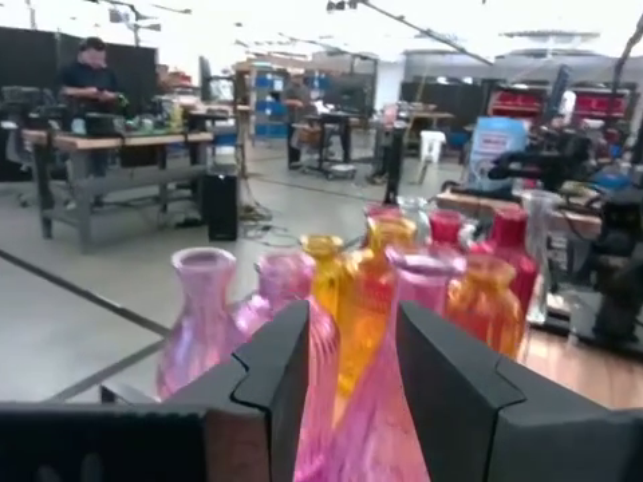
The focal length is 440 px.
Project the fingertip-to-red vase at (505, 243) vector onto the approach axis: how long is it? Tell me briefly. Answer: Something like 0.241 meters.
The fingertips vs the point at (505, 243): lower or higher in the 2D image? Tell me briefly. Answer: The fingertips are lower in the 2D image.
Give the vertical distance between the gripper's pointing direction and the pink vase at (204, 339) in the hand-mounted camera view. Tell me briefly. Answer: Just 0.080 meters down.
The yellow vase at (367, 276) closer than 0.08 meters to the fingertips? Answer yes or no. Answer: no
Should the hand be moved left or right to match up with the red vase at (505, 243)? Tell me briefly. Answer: I'd say right.
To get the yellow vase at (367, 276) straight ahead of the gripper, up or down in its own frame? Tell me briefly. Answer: You'd move down.
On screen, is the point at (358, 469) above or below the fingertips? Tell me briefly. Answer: In the image, the point at (358, 469) is below the fingertips.
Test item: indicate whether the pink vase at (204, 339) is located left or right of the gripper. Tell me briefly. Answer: Confirmed: left.
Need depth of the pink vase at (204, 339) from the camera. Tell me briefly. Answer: Roughly 0.248 meters.
